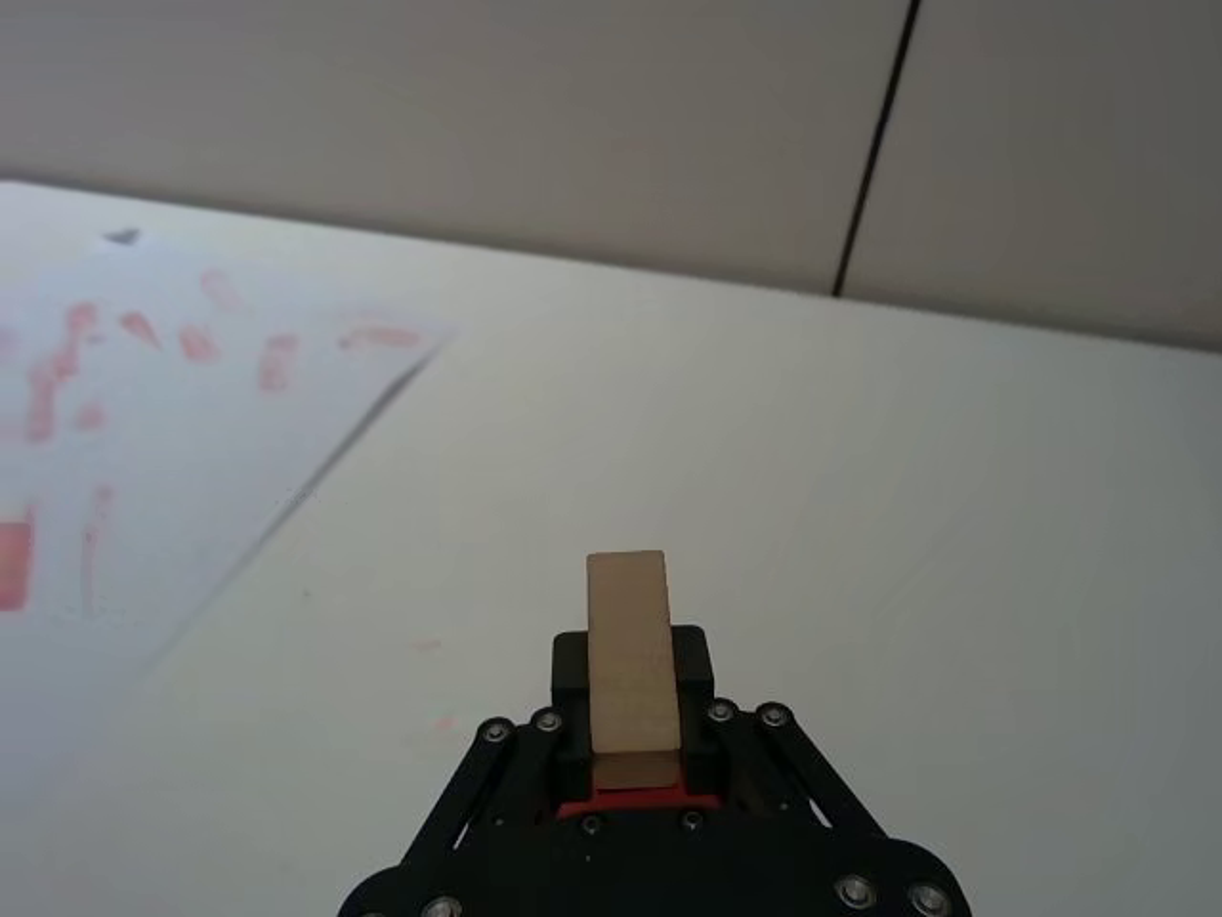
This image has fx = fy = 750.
Query: The stamp located at (629, 642) — depth?
A. 0.294m
B. 0.156m
Result: B
Query: What does the stamp located at (629, 642) measure across?
Result: 0.017m
